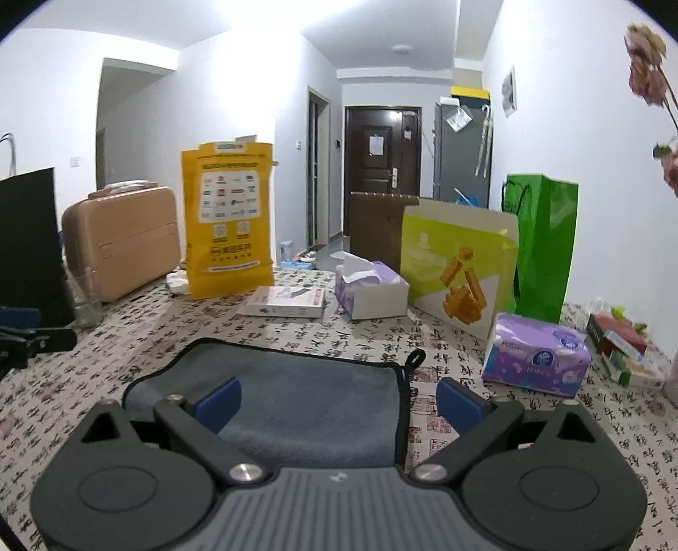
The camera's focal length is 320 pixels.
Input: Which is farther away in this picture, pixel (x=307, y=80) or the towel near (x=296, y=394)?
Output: pixel (x=307, y=80)
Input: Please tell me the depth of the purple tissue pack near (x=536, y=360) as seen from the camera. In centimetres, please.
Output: 32.1
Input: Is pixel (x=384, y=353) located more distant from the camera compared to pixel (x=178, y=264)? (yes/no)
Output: no
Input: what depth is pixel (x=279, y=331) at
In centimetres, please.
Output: 48.7
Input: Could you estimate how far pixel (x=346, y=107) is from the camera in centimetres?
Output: 419.5
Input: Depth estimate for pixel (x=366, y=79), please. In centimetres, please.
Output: 386.0
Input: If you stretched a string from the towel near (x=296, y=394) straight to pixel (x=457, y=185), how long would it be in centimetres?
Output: 298.4
